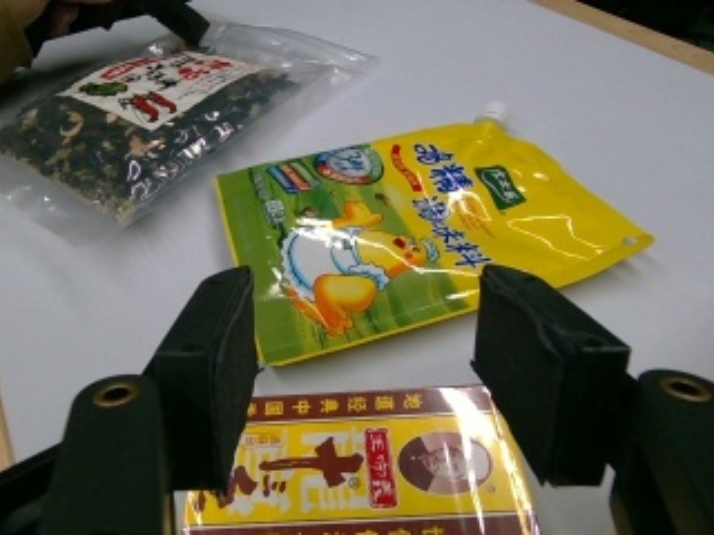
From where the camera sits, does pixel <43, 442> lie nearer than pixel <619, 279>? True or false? True
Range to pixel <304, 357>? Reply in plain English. The camera sees pixel <304, 357> at a depth of 21.4cm.
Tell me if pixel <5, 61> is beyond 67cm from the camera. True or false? False
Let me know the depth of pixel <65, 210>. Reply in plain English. The image puts pixel <65, 210> at a depth of 29.2cm.
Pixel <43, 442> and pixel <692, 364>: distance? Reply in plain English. The Euclidean distance from pixel <43, 442> to pixel <692, 364> measures 29.0cm.
